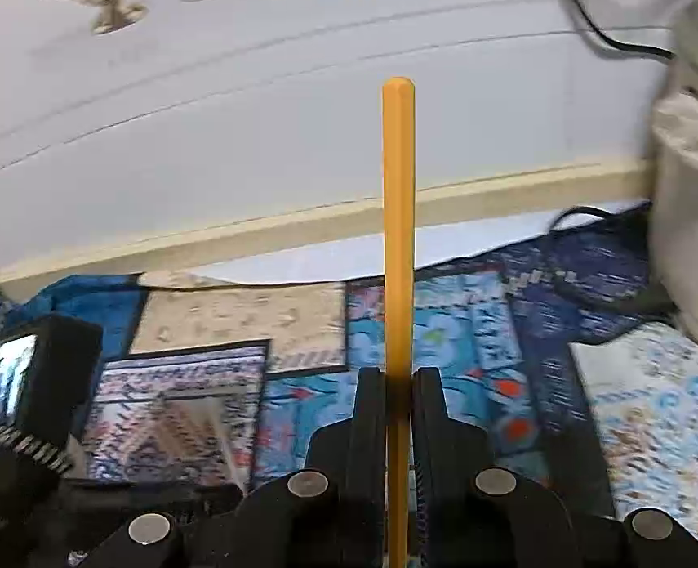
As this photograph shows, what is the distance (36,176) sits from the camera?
0.433 metres

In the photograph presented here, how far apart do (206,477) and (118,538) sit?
29.1cm

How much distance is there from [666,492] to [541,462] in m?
0.084

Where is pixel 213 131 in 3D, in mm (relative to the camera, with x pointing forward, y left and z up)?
(402, 116, 127)

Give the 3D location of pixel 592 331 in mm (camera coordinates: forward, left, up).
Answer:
(330, -173, -35)

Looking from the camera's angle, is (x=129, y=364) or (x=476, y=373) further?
(x=129, y=364)

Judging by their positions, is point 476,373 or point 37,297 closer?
point 476,373

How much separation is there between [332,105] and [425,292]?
0.169m

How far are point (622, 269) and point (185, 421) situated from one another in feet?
1.210

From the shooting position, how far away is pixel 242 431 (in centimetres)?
35.6

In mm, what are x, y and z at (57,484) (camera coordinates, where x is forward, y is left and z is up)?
(159, 113, -77)

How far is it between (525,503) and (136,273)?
48.5 cm

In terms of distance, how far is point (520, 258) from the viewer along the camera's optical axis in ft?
1.317

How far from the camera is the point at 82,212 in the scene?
0.465 meters

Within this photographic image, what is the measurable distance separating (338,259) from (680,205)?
11.31 inches

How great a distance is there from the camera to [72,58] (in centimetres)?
34.9

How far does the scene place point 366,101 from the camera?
382 millimetres

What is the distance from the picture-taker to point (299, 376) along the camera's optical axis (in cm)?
38.1

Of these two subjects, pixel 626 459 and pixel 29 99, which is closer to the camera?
pixel 626 459

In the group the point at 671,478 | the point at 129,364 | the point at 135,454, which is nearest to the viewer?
the point at 671,478

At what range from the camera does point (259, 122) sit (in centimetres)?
39.7

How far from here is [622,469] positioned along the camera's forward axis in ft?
0.852

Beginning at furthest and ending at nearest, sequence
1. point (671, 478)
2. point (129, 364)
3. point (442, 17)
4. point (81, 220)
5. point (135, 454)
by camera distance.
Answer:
point (81, 220) → point (129, 364) → point (135, 454) → point (442, 17) → point (671, 478)
